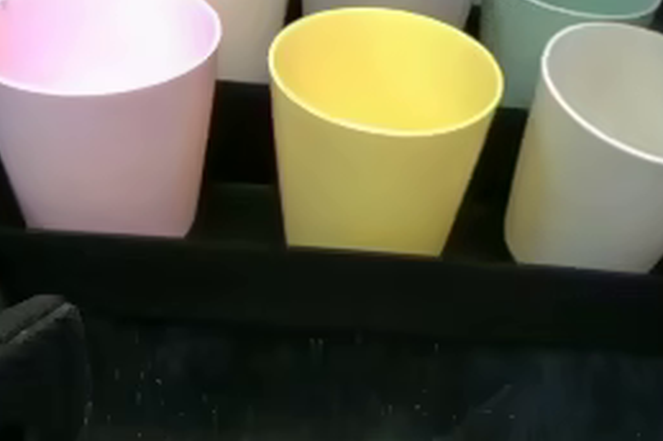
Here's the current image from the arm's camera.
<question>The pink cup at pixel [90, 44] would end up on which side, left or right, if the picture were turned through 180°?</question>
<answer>right</answer>
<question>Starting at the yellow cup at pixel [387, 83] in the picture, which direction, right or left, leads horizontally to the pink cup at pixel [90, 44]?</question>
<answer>left</answer>
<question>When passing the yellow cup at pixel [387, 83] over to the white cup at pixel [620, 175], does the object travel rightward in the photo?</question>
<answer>yes</answer>
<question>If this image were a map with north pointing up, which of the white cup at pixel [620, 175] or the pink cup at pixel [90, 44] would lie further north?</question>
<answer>the pink cup</answer>
